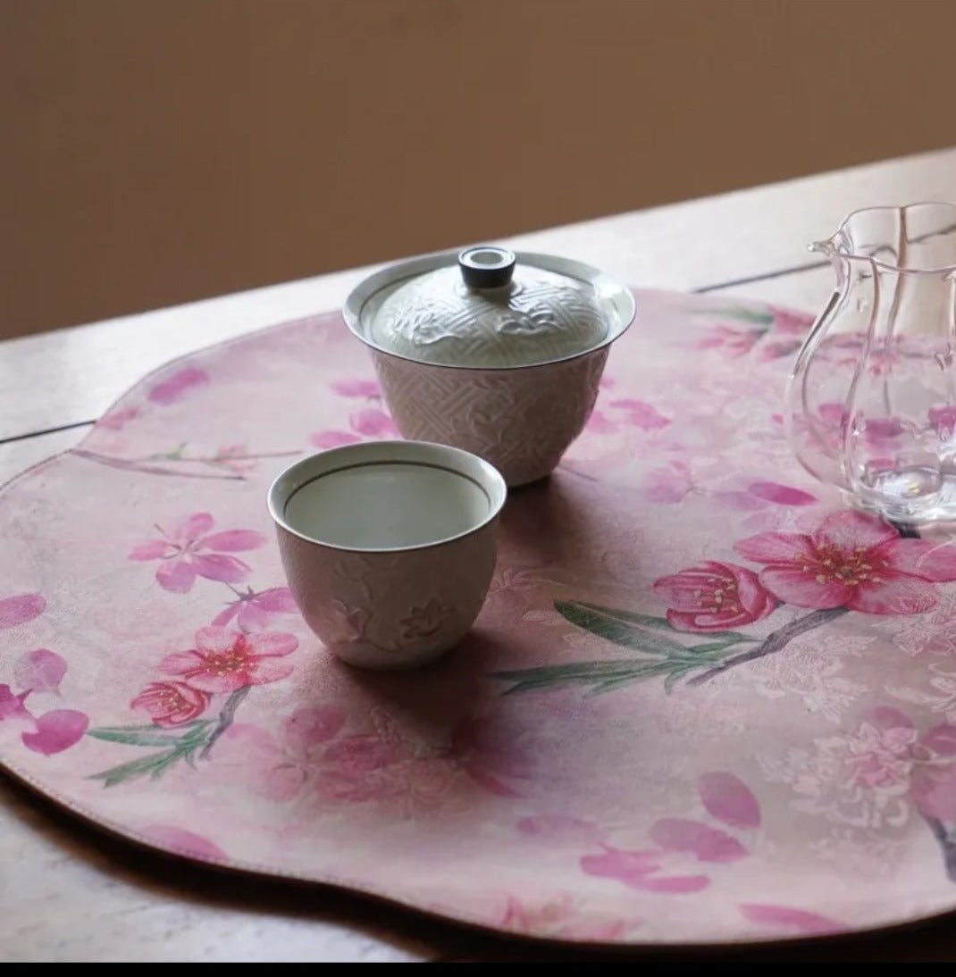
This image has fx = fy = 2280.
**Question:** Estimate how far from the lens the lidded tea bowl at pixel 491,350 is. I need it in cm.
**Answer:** The distance from the camera to the lidded tea bowl at pixel 491,350 is 74.2 centimeters.

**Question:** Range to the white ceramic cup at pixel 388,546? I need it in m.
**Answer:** The range from the camera to the white ceramic cup at pixel 388,546 is 0.721 meters.

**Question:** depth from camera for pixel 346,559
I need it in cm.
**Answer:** The distance from the camera to pixel 346,559 is 65.6 centimeters.

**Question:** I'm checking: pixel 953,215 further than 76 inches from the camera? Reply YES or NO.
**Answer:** NO

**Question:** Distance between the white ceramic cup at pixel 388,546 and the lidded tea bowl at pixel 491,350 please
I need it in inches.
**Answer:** As the crow flies, the white ceramic cup at pixel 388,546 to the lidded tea bowl at pixel 491,350 is 2.9 inches.

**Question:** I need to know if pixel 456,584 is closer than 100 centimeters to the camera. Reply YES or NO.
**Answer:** YES

